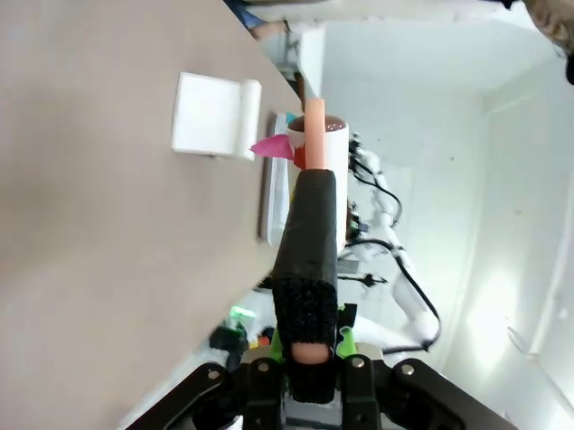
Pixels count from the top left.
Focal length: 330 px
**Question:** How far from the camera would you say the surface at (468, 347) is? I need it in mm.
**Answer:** 3130 millimeters

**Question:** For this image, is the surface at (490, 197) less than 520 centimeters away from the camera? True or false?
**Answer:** true

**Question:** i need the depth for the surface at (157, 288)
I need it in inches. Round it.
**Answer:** 16 inches

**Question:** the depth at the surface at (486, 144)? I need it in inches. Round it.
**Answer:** 139 inches

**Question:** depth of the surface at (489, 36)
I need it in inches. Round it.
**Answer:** 85 inches

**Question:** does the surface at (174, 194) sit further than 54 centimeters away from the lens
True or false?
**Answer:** false

